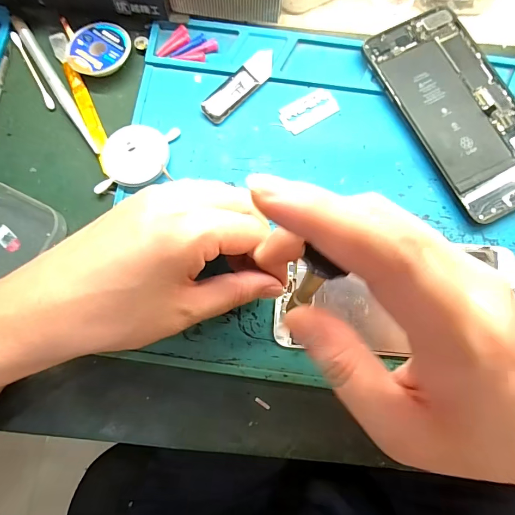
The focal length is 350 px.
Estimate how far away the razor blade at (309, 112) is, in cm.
25.1
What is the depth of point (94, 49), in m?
0.248
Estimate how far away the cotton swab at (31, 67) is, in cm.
25.5
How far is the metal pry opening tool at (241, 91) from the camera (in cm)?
25.1
